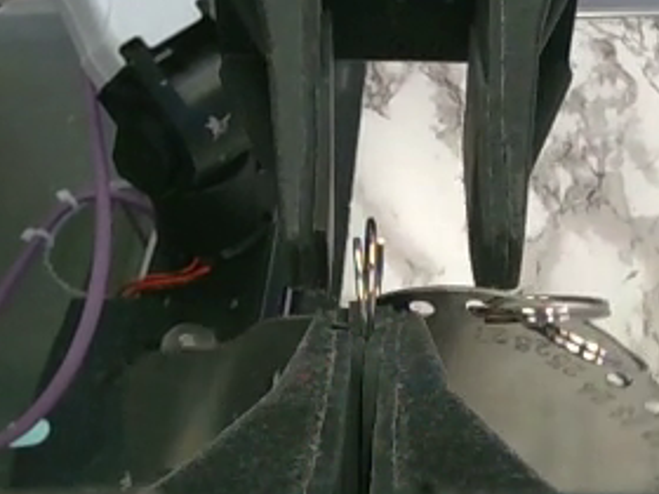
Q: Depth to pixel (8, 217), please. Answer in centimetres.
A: 60.8 cm
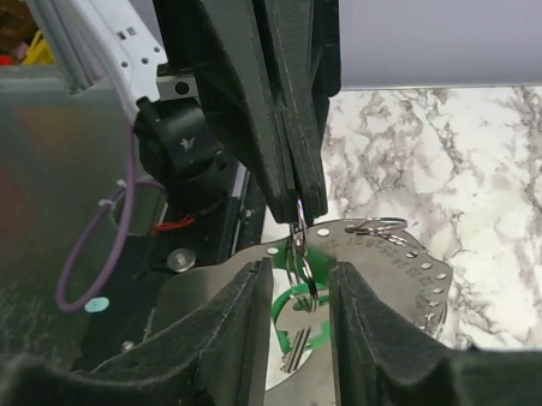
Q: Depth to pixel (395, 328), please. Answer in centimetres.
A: 8.7 cm
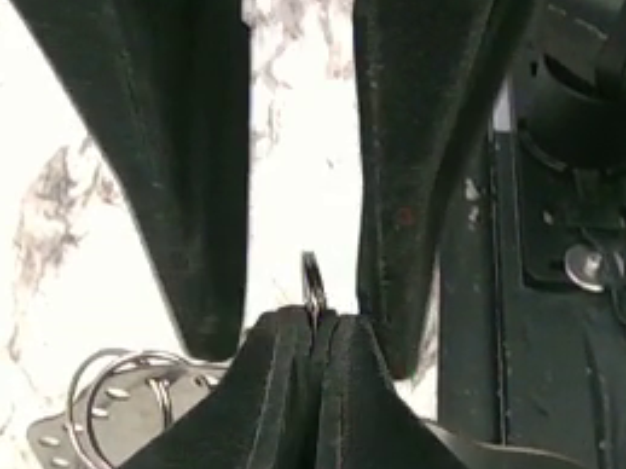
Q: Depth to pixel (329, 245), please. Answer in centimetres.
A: 48.9 cm
